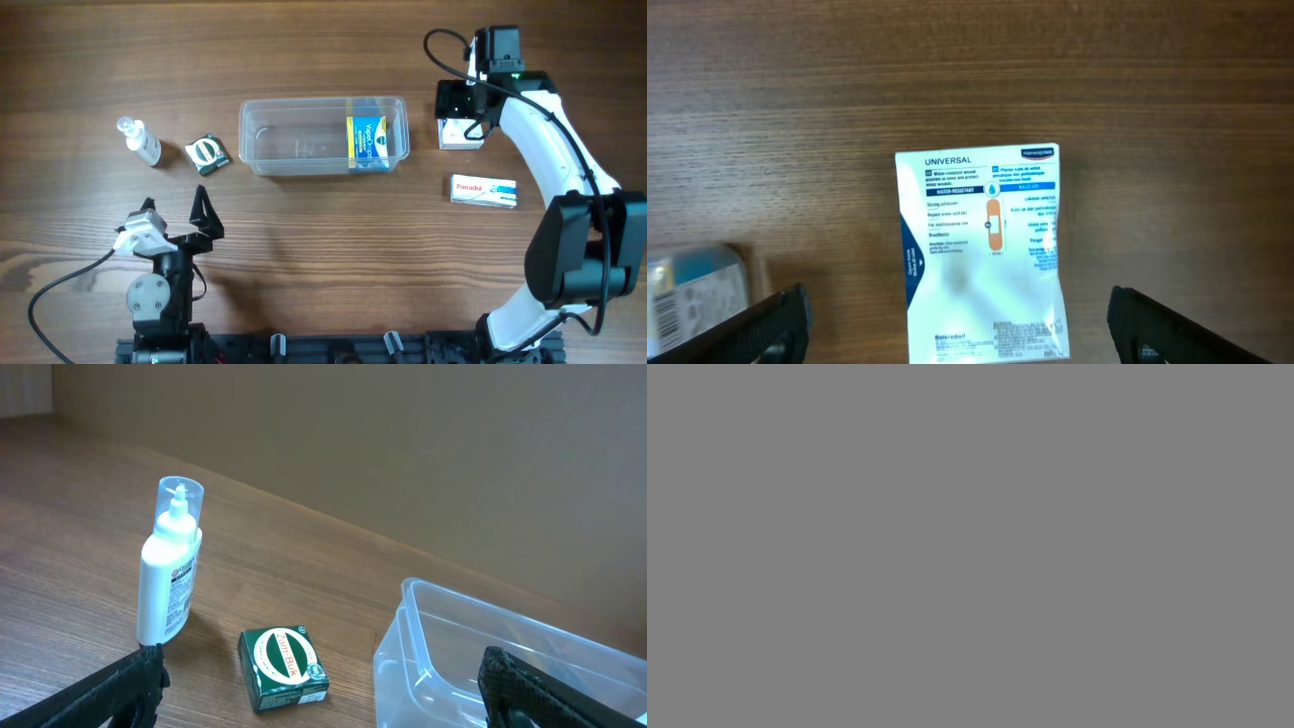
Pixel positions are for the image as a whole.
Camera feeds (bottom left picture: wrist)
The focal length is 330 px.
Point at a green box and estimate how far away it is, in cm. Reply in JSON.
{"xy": [284, 668], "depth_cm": 26.5}
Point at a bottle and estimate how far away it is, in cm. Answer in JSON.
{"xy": [170, 570], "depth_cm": 23.2}
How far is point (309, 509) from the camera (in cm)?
62.6
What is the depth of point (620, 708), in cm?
35.1
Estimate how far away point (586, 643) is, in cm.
32.8
